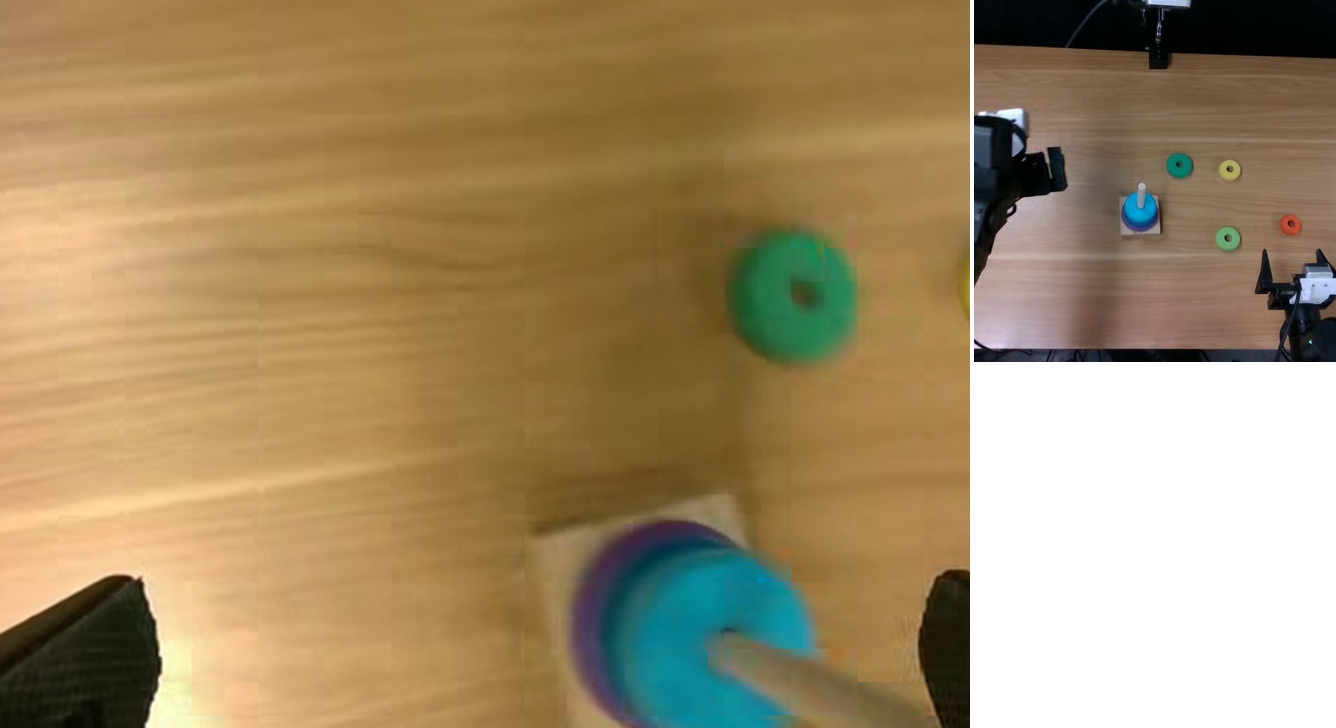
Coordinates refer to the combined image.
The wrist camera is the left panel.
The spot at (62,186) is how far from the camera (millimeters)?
314 millimetres.

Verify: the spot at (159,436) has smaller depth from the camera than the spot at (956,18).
Yes.

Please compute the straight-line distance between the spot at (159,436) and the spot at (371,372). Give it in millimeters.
81 millimetres.

